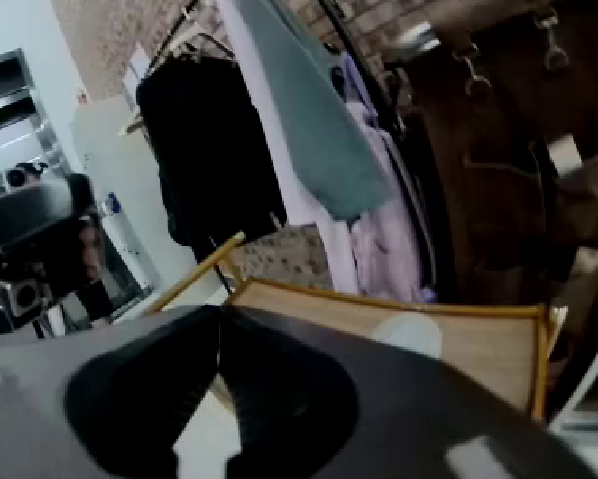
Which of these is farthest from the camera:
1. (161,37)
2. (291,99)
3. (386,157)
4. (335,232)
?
(161,37)

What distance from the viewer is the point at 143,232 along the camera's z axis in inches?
59.13

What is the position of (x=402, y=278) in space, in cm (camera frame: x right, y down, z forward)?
(21.3, 8.2, 51.7)

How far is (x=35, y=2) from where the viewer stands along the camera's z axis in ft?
2.454

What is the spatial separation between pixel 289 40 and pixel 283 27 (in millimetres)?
24

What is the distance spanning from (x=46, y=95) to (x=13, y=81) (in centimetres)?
48.2

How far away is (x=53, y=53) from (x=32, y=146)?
3.701 feet

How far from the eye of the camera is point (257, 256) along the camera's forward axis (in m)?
1.503

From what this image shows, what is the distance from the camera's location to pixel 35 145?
1.329 m

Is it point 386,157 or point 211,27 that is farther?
point 211,27

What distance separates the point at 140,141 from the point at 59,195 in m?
1.801

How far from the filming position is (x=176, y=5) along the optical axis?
2.207 feet

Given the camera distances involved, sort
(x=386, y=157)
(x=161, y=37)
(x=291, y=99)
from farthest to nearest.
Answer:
(x=161, y=37)
(x=386, y=157)
(x=291, y=99)

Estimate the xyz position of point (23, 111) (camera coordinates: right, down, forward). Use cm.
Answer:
(-274.5, -120.9, 114.1)

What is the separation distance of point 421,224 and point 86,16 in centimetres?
260.7

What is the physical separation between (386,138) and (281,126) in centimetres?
22.9

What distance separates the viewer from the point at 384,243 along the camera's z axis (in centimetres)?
50.4

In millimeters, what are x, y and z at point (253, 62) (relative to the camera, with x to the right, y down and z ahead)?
(-61, -297, 333)

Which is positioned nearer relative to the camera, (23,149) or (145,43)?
(145,43)

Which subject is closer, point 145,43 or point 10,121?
point 145,43

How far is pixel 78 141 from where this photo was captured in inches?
48.96

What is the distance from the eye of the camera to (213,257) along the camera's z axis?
61.8cm

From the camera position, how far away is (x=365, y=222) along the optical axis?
55.1 centimetres
